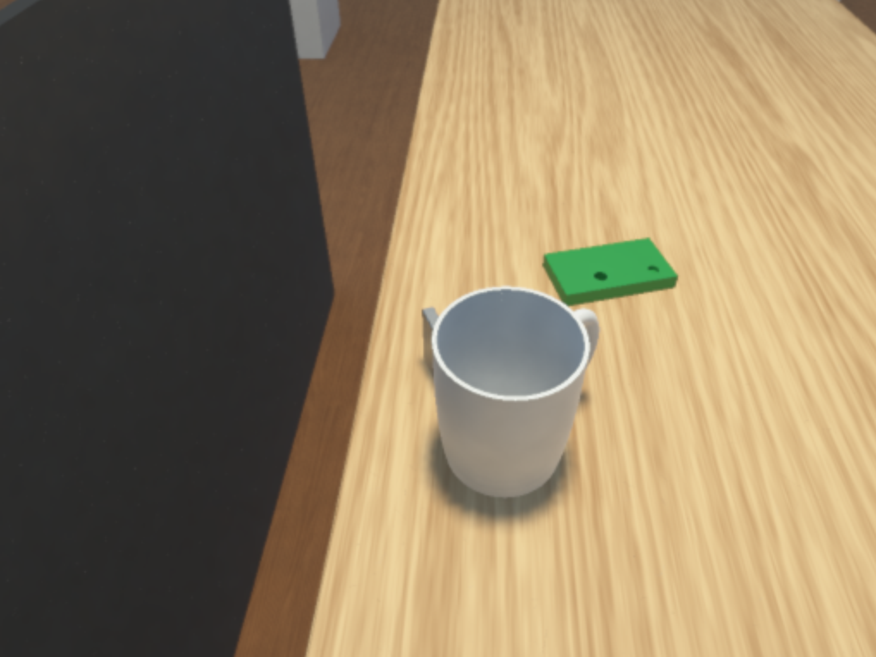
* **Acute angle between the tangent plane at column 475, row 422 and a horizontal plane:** 89°
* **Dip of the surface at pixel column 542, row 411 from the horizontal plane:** 90°
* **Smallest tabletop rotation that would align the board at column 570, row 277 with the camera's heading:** 78°
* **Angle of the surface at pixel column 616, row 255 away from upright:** 90°
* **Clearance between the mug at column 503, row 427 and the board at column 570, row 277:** 3.6 inches
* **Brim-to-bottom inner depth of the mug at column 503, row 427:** 3.9 inches
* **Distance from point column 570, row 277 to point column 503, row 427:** 8.8 inches
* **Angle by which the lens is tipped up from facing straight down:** 45°
